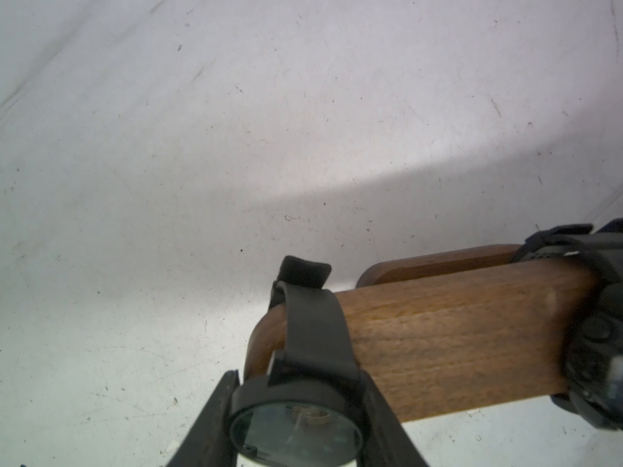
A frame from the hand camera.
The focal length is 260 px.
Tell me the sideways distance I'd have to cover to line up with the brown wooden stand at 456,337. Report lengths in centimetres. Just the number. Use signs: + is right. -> 6.4
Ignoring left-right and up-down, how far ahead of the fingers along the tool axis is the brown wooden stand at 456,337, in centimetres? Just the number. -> 1.0
